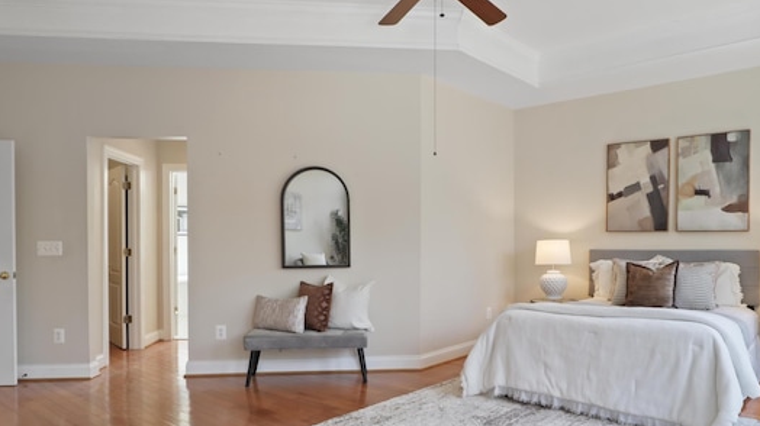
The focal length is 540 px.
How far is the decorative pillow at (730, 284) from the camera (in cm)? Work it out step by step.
Endpoints: (728, 262), (729, 306)
True size ≈ 38.2 cm
Size in the image = √((729 - 728)² + (306 - 262)²) = 44 px
Depth = focal length × true size / size in the image = 540 × 38.2 / 44 = 468.8 cm
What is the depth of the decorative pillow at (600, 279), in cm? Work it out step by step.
Endpoints: (602, 259), (602, 300)
True size ≈ 39.9 cm
Size in the image = 300 - 259 = 41 px
Depth = focal length × true size / size in the image = 540 × 39.9 / 41 = 525.5 cm
